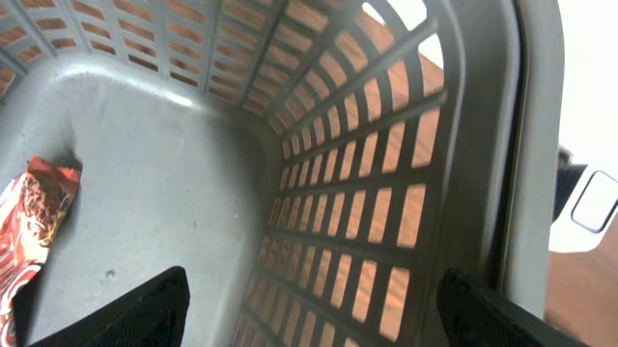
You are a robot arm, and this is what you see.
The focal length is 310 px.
By how much should the gripper move forward to bring its tips level with the red-and-brown snack wrapper in centimetres? The forward distance from the fingertips along the gripper's pointing direction to the red-and-brown snack wrapper is 13.0 cm.
Am I to the right of the red-and-brown snack wrapper, meaning I should slide left? Write 1 for yes and 0 for no. 1
